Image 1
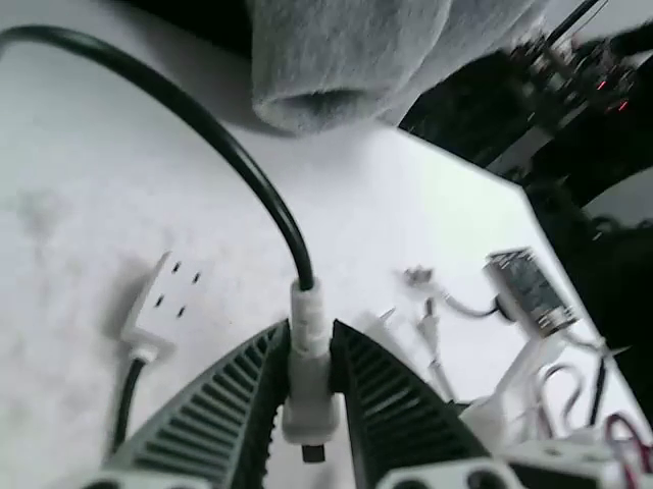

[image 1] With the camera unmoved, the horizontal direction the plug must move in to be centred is right.
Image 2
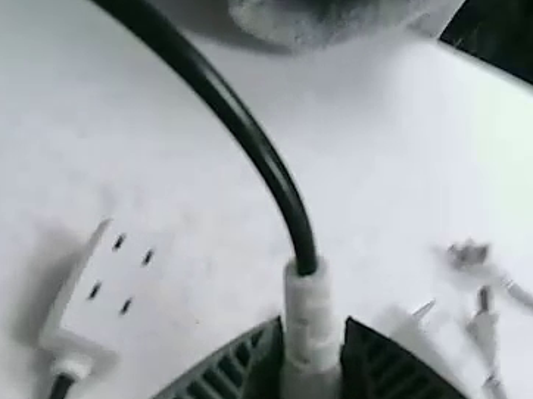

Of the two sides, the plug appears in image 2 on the left.
